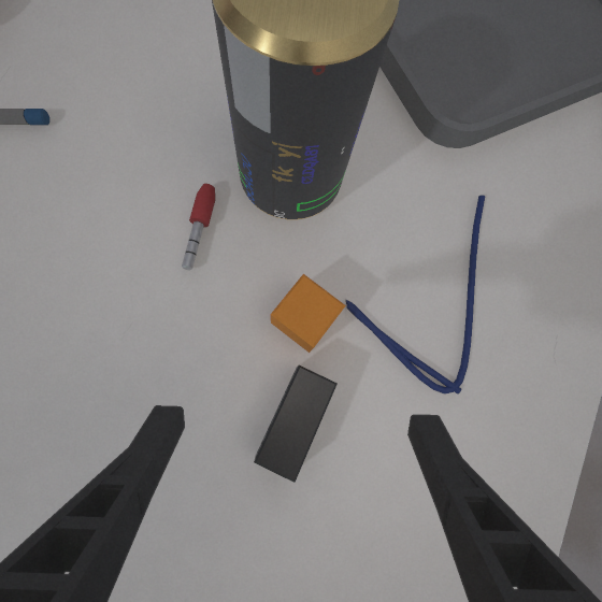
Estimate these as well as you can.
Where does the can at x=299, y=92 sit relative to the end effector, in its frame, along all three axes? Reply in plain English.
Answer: To get to the can at x=299, y=92: 0.0 cm right, 9.7 cm up and 5.7 cm forward.
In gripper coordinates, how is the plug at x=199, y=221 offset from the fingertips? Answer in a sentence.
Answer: Move 6.1 cm left, 4.2 cm up and 13.1 cm forward.
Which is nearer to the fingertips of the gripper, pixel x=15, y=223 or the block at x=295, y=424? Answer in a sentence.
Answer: The answer is the block at x=295, y=424.
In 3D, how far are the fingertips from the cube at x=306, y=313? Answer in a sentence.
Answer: The fingertips are 8.6 cm from the cube at x=306, y=313.
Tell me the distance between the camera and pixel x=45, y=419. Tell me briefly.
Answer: Roughly 19.7 cm from the viewpoint.
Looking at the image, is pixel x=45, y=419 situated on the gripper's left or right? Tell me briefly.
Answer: left
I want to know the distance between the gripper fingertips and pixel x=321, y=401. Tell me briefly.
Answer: About 7.7 cm.
